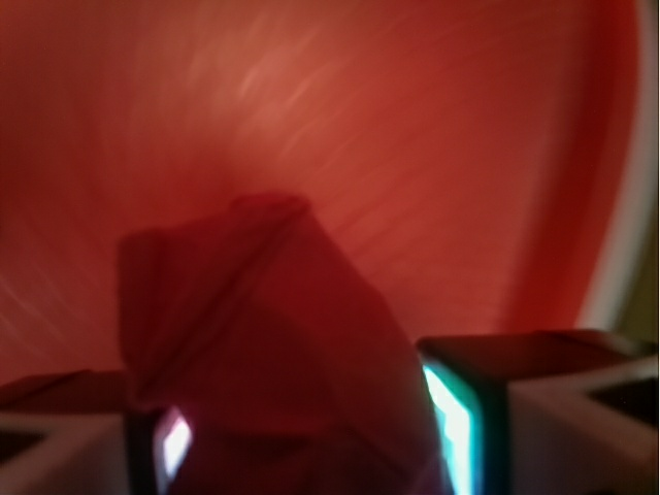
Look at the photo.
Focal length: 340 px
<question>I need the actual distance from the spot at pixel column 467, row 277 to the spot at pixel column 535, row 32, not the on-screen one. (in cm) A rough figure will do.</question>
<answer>7</answer>
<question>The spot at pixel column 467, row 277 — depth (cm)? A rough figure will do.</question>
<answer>10</answer>
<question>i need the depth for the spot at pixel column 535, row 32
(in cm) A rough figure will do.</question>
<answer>9</answer>
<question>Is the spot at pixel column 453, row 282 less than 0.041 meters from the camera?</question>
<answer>No</answer>
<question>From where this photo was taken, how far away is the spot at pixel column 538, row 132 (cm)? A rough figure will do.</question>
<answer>10</answer>
